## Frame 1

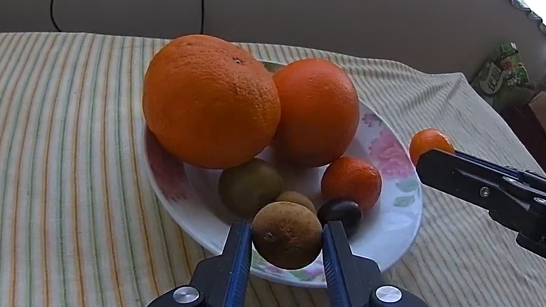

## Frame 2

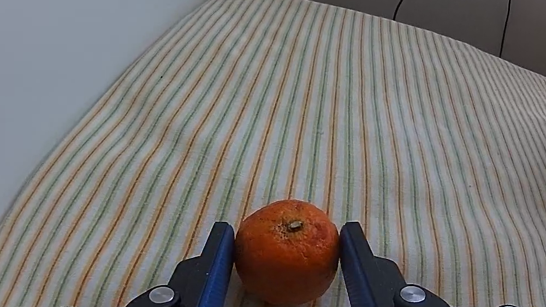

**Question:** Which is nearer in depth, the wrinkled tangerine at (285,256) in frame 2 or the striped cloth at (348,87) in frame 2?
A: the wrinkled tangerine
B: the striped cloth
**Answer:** A

